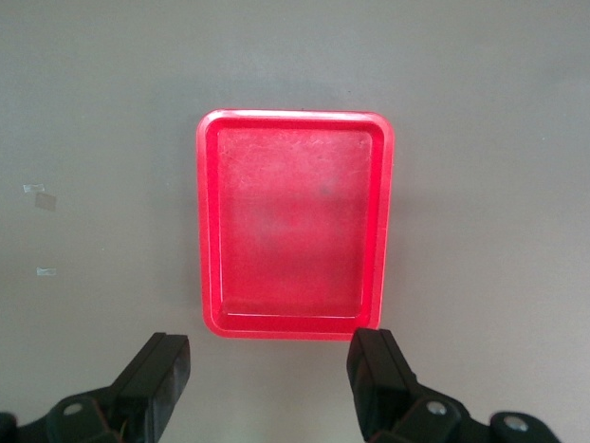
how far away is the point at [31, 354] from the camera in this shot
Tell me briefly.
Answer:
In camera coordinates, the point at [31, 354] has a depth of 60.3 cm.
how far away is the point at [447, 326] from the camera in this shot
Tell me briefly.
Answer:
In camera coordinates, the point at [447, 326] has a depth of 57.9 cm.
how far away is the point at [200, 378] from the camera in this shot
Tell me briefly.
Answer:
In camera coordinates, the point at [200, 378] has a depth of 60.8 cm.
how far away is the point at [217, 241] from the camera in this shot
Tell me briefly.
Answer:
In camera coordinates, the point at [217, 241] has a depth of 54.5 cm.
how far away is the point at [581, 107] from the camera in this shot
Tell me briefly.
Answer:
In camera coordinates, the point at [581, 107] has a depth of 50.1 cm.
